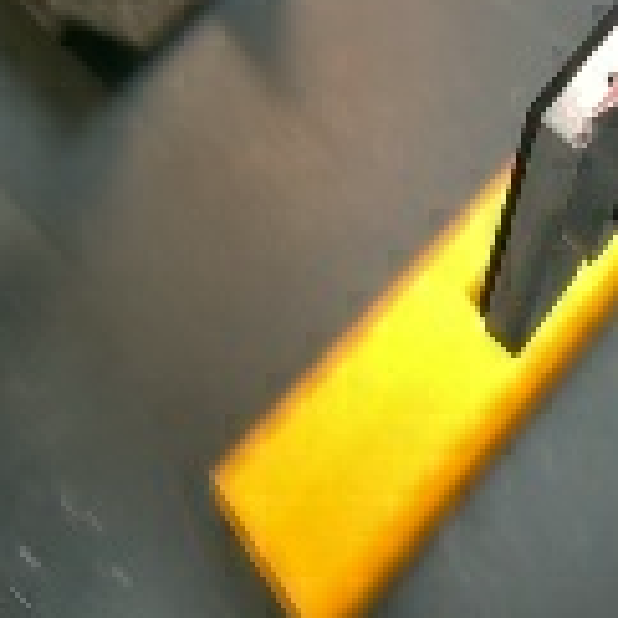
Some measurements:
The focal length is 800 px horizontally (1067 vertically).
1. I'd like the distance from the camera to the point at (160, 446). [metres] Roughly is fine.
0.21
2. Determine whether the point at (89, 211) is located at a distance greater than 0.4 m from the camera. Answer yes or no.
No.
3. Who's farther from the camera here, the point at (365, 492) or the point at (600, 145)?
point at (365, 492)
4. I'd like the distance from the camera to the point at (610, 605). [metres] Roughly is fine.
0.20
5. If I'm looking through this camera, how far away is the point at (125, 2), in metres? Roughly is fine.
0.27
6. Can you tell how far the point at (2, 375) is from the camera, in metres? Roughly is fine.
0.22
